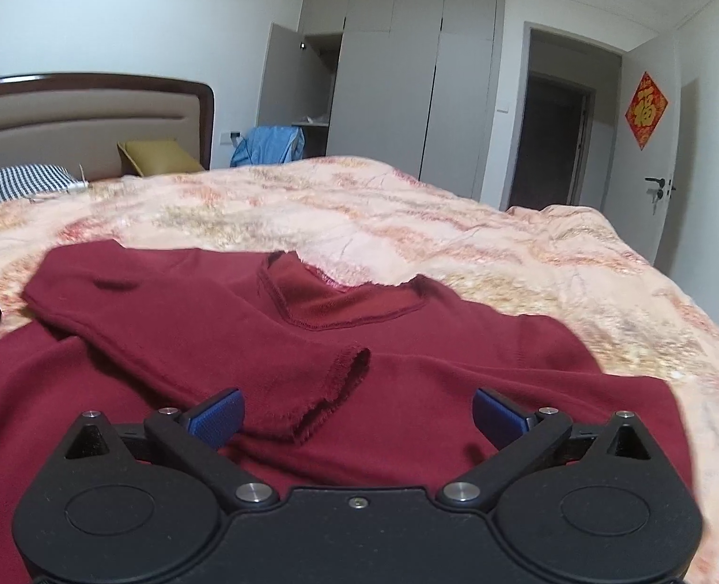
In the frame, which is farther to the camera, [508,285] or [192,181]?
[192,181]

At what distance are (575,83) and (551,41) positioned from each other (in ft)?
3.29

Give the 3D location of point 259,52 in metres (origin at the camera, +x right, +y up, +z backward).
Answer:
(-0.778, 1.897, -2.257)

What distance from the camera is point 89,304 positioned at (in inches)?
8.88

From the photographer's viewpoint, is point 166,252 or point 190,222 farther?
point 190,222

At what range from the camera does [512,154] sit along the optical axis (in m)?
2.30

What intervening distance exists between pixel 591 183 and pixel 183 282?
3991mm

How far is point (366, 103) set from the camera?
8.293ft

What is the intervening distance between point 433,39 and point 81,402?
2.95 meters

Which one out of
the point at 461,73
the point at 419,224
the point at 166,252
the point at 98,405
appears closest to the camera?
the point at 98,405

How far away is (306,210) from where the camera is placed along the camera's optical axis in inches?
26.66

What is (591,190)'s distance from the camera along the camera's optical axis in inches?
121.22

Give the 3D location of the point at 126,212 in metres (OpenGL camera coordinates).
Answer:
(-0.421, 0.148, -0.533)

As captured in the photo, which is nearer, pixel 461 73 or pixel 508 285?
pixel 508 285

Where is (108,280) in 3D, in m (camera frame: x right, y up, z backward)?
(-0.216, 0.012, -0.250)

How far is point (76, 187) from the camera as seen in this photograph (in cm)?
66.7

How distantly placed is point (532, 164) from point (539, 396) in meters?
4.07

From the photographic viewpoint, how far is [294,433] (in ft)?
0.49

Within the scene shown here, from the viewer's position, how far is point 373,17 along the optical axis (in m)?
2.28

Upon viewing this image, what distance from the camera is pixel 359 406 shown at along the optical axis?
6.73 inches

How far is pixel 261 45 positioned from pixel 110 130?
1.60 m

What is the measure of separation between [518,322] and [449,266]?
0.18 meters

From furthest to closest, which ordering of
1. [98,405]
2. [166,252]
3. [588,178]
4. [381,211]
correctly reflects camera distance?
1. [588,178]
2. [381,211]
3. [166,252]
4. [98,405]
